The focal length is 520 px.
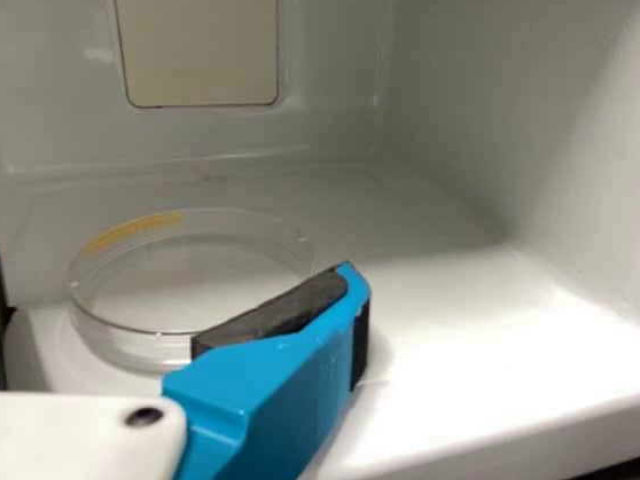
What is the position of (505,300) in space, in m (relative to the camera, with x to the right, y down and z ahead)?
(0.083, 0.027, 0.234)

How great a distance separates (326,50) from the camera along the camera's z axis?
0.38m

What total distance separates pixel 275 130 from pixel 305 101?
0.102 ft

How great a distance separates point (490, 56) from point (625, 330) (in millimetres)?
157

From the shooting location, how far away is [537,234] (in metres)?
0.27

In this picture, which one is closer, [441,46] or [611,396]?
[611,396]

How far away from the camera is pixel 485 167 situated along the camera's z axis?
0.30m

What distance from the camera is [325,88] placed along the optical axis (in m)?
0.39

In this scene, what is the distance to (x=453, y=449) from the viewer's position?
16.6cm

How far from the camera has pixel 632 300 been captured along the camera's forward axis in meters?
0.21

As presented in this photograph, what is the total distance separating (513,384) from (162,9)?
0.29 m

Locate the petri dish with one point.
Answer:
(186, 280)

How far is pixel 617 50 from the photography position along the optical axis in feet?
0.67

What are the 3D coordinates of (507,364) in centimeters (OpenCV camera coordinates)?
(7.0, 4.7, 19.6)

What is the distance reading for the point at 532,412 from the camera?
0.18 metres

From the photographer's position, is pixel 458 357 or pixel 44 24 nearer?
pixel 458 357

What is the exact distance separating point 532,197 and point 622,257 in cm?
6.1

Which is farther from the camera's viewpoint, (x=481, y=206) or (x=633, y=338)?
(x=481, y=206)

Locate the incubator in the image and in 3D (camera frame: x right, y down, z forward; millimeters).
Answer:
(468, 301), at (67, 28, 233)
